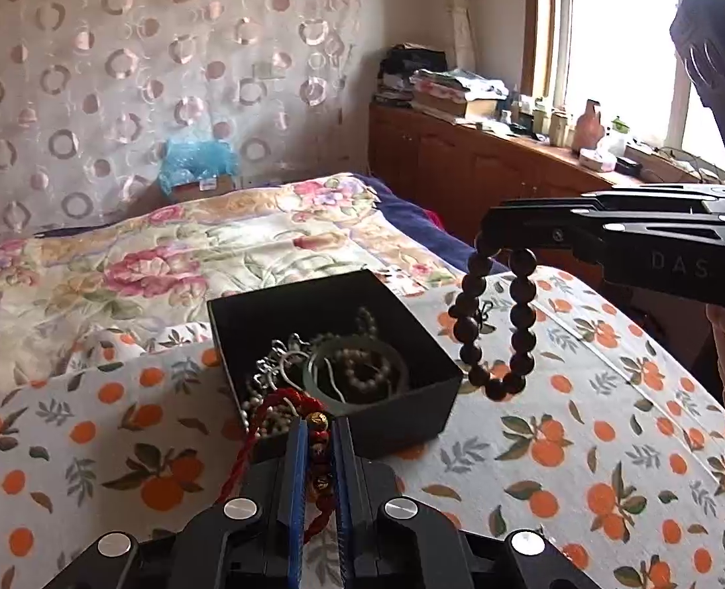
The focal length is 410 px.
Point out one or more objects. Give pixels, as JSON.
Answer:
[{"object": "red cord bracelet", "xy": [279, 442]}]

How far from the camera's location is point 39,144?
1.338 metres

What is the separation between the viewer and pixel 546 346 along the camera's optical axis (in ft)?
1.144

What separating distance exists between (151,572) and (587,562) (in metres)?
0.242

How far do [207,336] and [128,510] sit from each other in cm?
54.6

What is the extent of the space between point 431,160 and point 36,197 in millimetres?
1917

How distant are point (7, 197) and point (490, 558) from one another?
7.143ft

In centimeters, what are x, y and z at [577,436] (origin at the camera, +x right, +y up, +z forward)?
(16.5, -10.2, 26.3)

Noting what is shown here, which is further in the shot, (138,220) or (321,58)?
(321,58)

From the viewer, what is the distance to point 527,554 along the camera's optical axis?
0.061m

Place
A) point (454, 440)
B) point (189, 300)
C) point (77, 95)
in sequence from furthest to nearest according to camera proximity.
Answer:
point (77, 95) > point (189, 300) > point (454, 440)

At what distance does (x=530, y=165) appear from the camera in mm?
1400

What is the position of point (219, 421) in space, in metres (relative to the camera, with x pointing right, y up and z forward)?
(-0.096, -0.085, 0.253)

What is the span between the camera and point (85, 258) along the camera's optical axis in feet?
3.237

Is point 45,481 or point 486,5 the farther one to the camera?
point 486,5

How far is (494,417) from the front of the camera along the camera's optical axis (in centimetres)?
27.5

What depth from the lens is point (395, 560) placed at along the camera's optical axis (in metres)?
0.066

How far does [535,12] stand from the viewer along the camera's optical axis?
1473 millimetres
